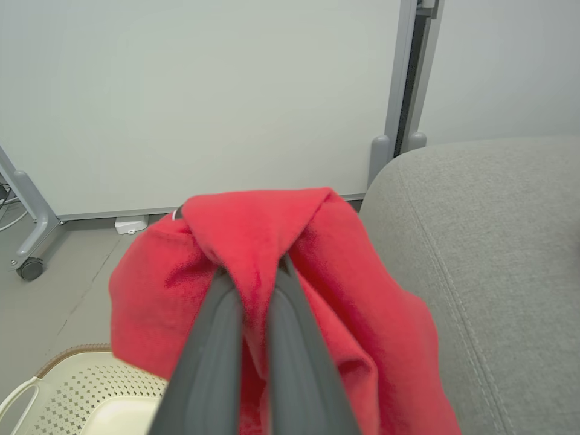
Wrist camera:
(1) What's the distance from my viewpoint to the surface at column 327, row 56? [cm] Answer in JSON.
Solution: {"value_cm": 57.9}
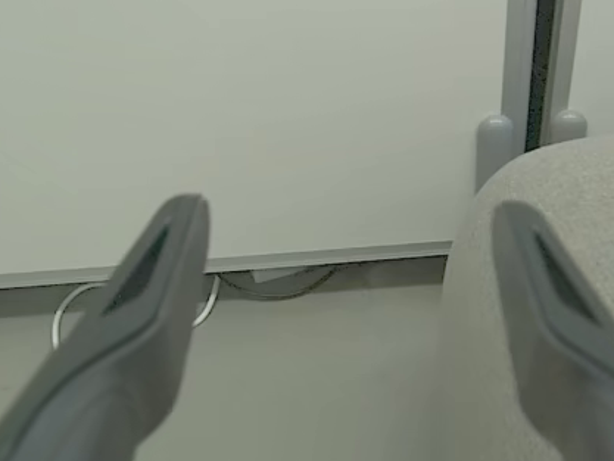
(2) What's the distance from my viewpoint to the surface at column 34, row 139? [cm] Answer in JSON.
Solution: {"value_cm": 76.8}
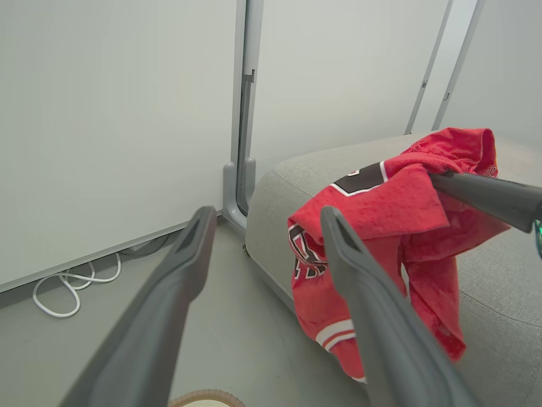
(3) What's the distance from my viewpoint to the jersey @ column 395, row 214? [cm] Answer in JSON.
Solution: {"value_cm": 18.0}
